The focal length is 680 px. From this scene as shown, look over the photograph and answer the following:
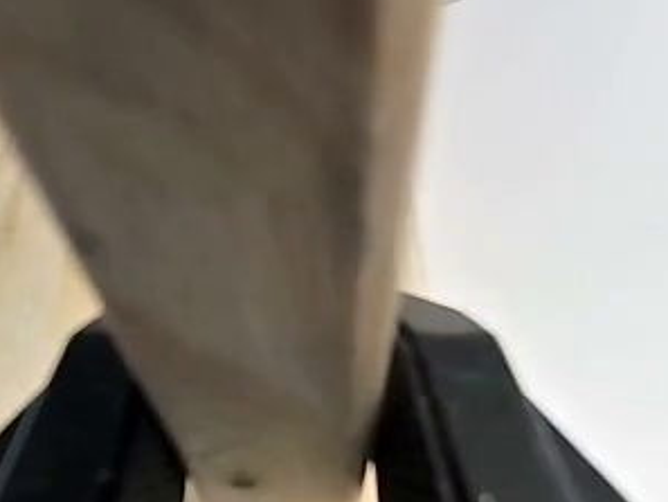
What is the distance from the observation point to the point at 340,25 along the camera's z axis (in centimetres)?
4.0

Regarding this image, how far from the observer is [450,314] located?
7.7cm

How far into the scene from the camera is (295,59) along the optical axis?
4.1 cm

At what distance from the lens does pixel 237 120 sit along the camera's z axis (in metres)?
0.044

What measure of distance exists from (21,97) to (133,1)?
0.033ft

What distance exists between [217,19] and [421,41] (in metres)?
0.013

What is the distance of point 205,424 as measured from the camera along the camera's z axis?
0.065m

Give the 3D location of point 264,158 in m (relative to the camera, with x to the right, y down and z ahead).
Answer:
(-0.005, -0.006, 0.046)

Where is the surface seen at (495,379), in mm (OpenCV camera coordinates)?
(15, 12, 67)

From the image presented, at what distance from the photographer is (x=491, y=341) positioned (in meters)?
0.072

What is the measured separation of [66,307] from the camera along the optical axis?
164mm

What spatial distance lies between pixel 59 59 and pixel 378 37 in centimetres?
1.9

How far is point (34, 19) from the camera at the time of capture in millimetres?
38

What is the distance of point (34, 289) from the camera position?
17.0 centimetres

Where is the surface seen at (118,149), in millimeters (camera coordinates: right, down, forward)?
(-14, -7, 45)
